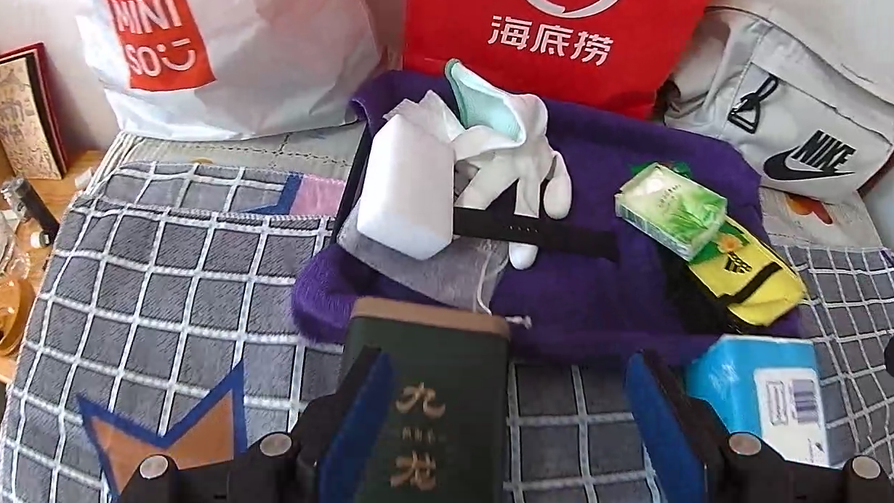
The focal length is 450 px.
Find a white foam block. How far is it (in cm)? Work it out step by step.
Position in the image: (405, 200)
Opposite edges: (364, 178), (453, 196)
Span in the image = sqrt((453 - 364)^2 + (196 - 178)^2) = 91 px
Real span: about 5.5 cm
Depth = focal length * real span / span in the image = 450 * 5.5 / 91 = 27.2 cm
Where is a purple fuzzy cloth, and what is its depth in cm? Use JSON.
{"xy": [591, 309], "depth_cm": 29.6}
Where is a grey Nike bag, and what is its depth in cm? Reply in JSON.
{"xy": [761, 86], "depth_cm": 35.2}
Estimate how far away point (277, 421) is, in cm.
21.0
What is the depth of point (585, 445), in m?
0.25
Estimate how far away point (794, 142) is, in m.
0.37
